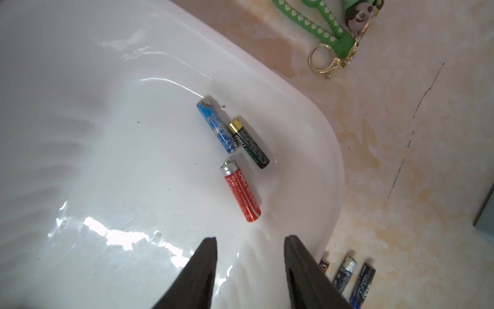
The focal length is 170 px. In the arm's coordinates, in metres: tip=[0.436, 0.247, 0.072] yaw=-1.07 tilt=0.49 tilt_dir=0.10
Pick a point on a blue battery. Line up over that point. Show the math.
Blue battery: pixel (206, 108)
Spot straight below the gripper: (237, 215)
Offset right in the picture: about -0.025 m
Offset up in the picture: about 0.080 m
Picture right, in the arm's axes = (cos(yaw), sin(yaw)) = (cos(-1.07), sin(-1.07)) = (0.480, -0.877)
Picture up, in the arm's axes = (-sin(yaw), cos(yaw)) = (0.877, 0.480)
Move = offset right * picture right + offset up * picture up = -0.025 * (0.480, -0.877) + 0.080 * (0.877, 0.480) = (0.058, 0.060) m
Goal = tip + move = (0.436, 0.247) + (0.058, 0.060) = (0.494, 0.307) m
Distance to move = sqrt(0.058^2 + 0.060^2) = 0.083 m
Lined up to begin with (within 0.02 m)? 0.083 >= 0.02, so no
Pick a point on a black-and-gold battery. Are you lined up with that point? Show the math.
Black-and-gold battery: pixel (242, 136)
Spot straight below the gripper: (237, 215)
Offset right in the picture: about 0.003 m
Offset up in the picture: about 0.061 m
Picture right, in the arm's axes = (cos(yaw), sin(yaw)) = (cos(-1.07), sin(-1.07)) = (0.480, -0.877)
Picture up, in the arm's axes = (-sin(yaw), cos(yaw)) = (0.877, 0.480)
Move = offset right * picture right + offset up * picture up = 0.003 * (0.480, -0.877) + 0.061 * (0.877, 0.480) = (0.055, 0.027) m
Goal = tip + move = (0.436, 0.247) + (0.055, 0.027) = (0.491, 0.274) m
Distance to move = sqrt(0.055^2 + 0.027^2) = 0.061 m
Lined up (within 0.02 m)? 0.061 >= 0.02, so no
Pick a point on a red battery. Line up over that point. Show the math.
Red battery: pixel (234, 175)
Spot straight below the gripper: (237, 215)
Offset right in the picture: about -0.003 m
Offset up in the picture: about 0.034 m
Picture right, in the arm's axes = (cos(yaw), sin(yaw)) = (cos(-1.07), sin(-1.07)) = (0.480, -0.877)
Picture up, in the arm's axes = (-sin(yaw), cos(yaw)) = (0.877, 0.480)
Move = offset right * picture right + offset up * picture up = -0.003 * (0.480, -0.877) + 0.034 * (0.877, 0.480) = (0.028, 0.019) m
Goal = tip + move = (0.436, 0.247) + (0.028, 0.019) = (0.464, 0.266) m
Distance to move = sqrt(0.028^2 + 0.019^2) = 0.034 m
Lined up to begin with (within 0.02 m)? 0.034 >= 0.02, so no
